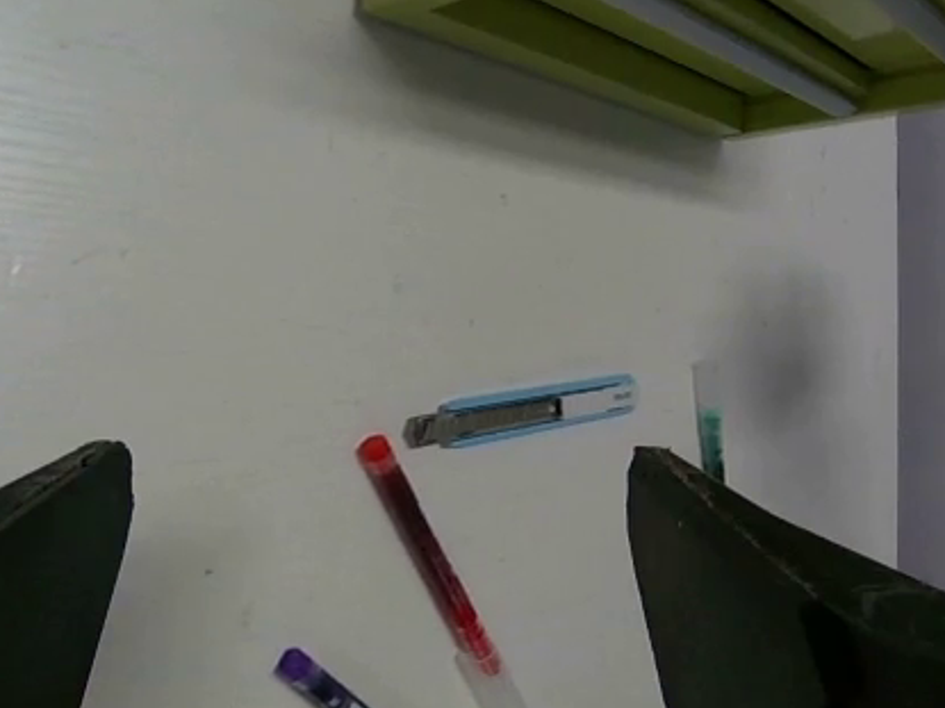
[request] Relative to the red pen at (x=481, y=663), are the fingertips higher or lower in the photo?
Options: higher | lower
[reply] higher
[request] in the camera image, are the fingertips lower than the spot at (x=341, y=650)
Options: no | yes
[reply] no
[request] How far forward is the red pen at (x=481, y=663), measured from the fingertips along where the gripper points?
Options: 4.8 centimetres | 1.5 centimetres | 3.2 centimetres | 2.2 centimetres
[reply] 4.8 centimetres
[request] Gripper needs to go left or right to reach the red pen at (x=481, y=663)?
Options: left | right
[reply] right
